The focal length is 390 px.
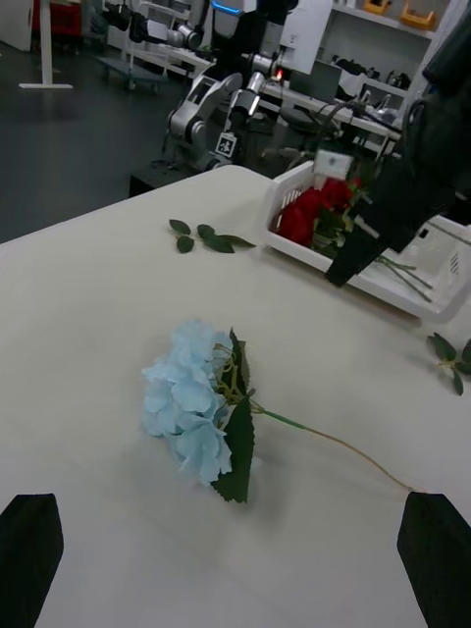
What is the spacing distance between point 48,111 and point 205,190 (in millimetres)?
3398

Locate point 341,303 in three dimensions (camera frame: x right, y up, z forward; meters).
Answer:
(0.179, 0.018, 0.634)

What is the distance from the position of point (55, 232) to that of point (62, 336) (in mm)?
228

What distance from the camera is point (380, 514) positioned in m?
0.358

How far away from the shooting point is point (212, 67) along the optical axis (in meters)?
1.988

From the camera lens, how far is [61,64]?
485.3 cm

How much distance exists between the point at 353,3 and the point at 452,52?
5.516 meters

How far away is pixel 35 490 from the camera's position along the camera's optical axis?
29.9 cm

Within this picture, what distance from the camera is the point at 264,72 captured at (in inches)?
74.93

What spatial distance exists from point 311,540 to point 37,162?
294.0cm

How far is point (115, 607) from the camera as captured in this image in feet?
0.839

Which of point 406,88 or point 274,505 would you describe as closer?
point 274,505

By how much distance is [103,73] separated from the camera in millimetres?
5090

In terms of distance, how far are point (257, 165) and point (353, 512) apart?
3.604 m

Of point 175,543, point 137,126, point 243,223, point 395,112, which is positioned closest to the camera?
point 175,543

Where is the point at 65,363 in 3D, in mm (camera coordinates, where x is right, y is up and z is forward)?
(-175, -51, 400)

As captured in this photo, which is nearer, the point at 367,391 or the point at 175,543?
the point at 175,543

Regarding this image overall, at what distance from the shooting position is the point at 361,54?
4728 millimetres

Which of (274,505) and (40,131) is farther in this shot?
(40,131)

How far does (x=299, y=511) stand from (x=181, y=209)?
0.580 metres

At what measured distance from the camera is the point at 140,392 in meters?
0.396

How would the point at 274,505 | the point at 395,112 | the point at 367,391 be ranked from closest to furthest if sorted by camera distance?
the point at 274,505, the point at 367,391, the point at 395,112

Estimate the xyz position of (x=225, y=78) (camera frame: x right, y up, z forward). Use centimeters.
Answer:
(-4.2, 120.2, 194.6)
